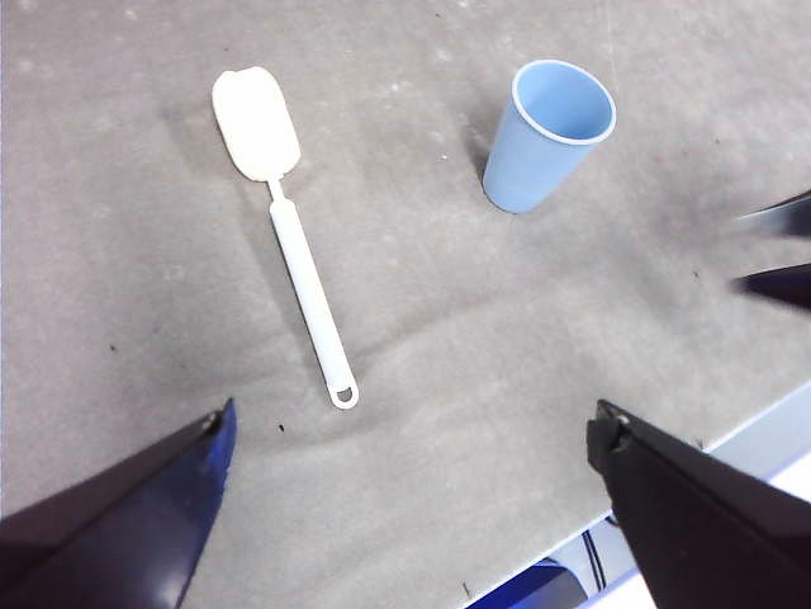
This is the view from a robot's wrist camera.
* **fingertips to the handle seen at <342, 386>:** 274 mm
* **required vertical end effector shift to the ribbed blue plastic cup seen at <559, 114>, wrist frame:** up 53 mm
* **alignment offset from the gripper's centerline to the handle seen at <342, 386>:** left 51 mm / down 121 mm
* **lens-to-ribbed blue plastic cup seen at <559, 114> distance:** 451 mm
